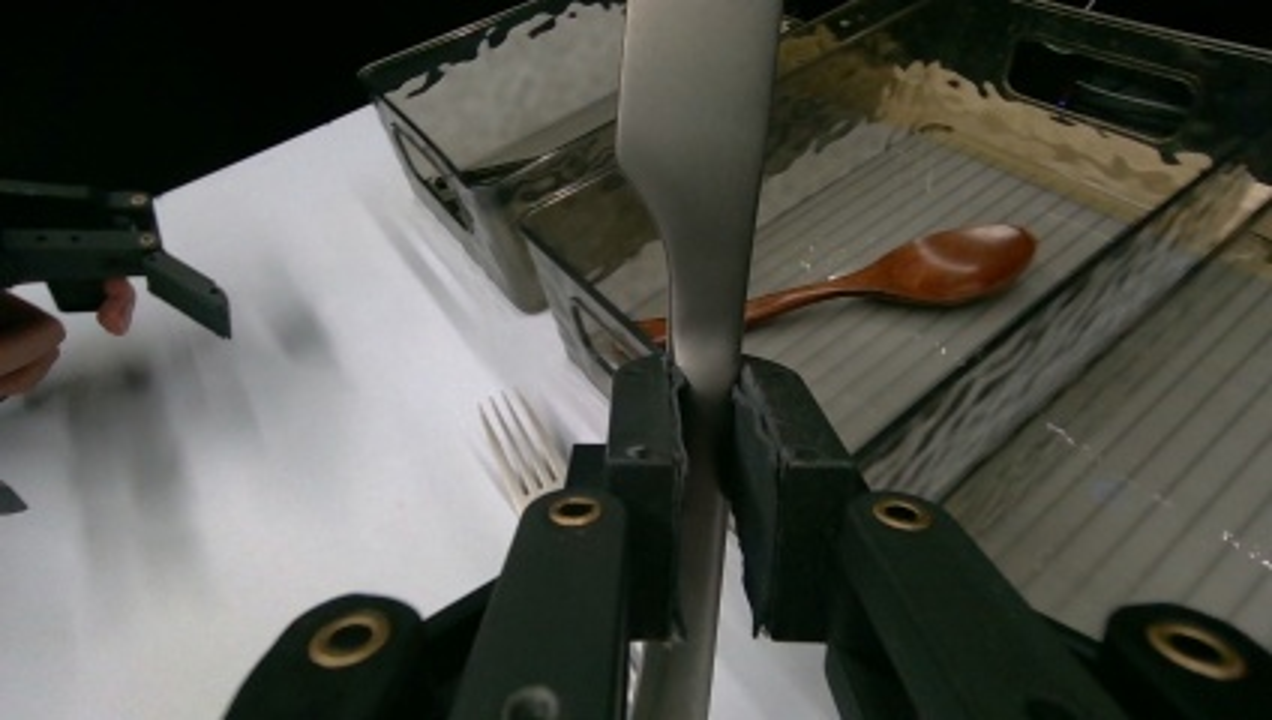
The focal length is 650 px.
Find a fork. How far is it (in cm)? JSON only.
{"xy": [526, 448], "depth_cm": 26.7}
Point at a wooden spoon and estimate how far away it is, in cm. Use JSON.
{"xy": [955, 265], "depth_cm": 26.8}
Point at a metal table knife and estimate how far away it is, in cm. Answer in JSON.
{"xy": [700, 46], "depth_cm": 8.0}
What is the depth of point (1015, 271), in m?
0.267
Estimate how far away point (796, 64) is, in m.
0.313
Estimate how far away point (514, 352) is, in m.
0.305
